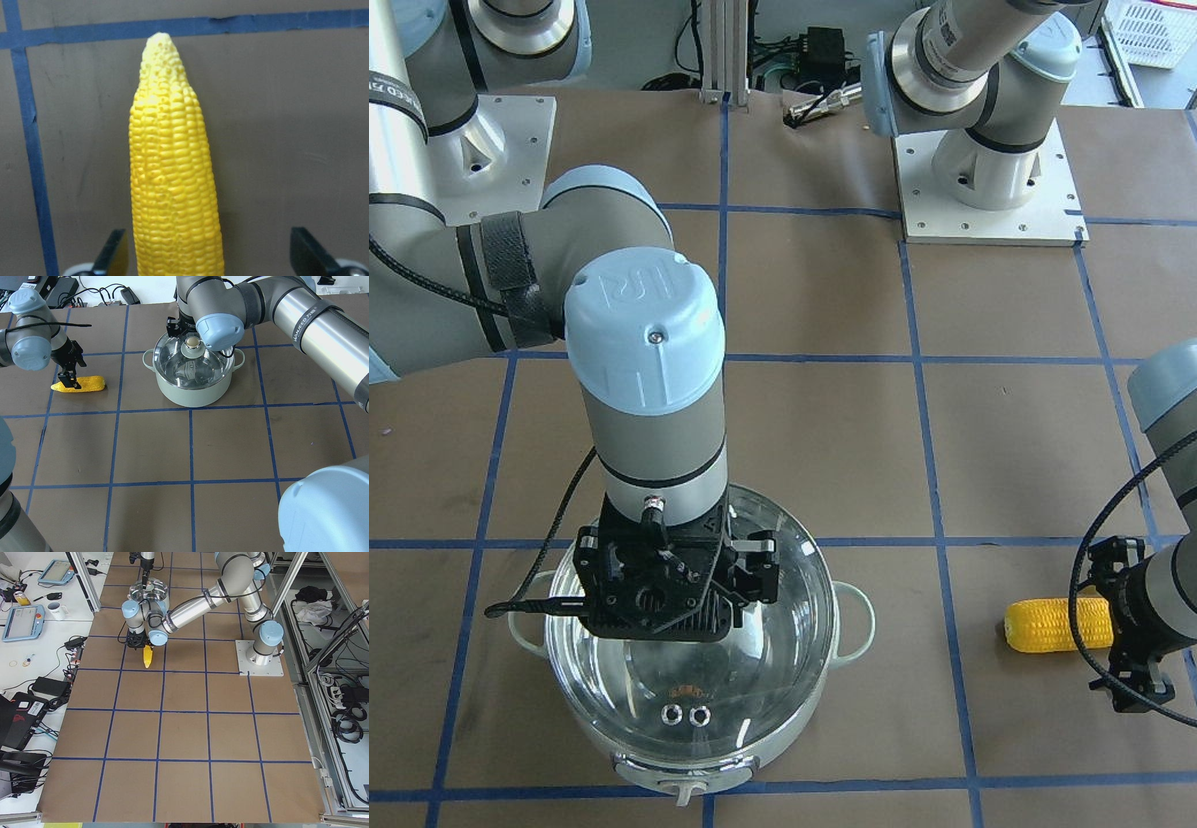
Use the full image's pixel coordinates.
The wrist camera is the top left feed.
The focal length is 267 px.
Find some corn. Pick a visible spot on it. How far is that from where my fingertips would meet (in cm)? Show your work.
Where the fingertips would meet: pixel (206, 234), depth ≈ 16.0 cm
Corn: pixel (173, 184), depth ≈ 13.2 cm
Forward = object depth − fingertip depth = 13.2 − 16.0 = -2.8 cm
Right of the fingertips ≈ -1.9 cm
Down from the fingertips ≈ -3.5 cm
Straight-line distance = √(forward² + right² + down²) = √((-2.8)² + (-1.9)² + (-3.5)²) = 4.9 cm
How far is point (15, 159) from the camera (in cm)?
18.1
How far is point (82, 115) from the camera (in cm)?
17.2
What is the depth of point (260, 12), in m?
0.15
